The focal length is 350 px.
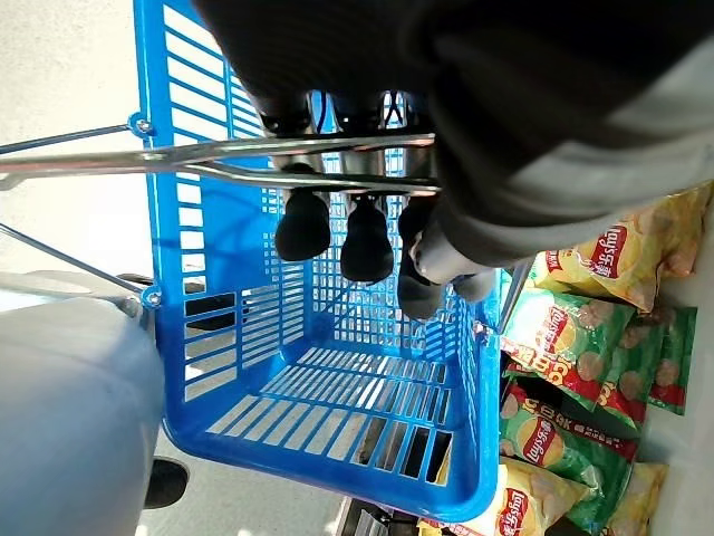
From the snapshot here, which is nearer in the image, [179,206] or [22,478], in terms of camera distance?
[22,478]

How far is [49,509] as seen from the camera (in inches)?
4.94

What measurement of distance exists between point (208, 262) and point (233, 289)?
0.046 m

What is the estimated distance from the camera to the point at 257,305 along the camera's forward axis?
37.8 cm

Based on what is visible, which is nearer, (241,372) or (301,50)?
(301,50)

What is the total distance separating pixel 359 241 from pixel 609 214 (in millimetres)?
81

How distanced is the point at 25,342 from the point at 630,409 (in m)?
0.727

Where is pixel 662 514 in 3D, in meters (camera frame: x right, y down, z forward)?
(0.467, 0.355, 0.542)

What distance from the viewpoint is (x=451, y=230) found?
0.271 ft

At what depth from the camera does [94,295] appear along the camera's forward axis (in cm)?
25.4

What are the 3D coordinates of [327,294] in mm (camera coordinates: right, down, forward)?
(-54, 9, 497)

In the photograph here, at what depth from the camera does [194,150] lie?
0.115 m

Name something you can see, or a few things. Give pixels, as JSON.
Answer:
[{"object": "blue basket", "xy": [335, 381]}]

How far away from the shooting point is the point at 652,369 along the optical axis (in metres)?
0.573

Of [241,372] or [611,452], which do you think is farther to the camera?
[611,452]

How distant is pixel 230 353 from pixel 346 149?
278mm

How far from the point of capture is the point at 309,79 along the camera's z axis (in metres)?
0.074

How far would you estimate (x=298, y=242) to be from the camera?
12.2cm
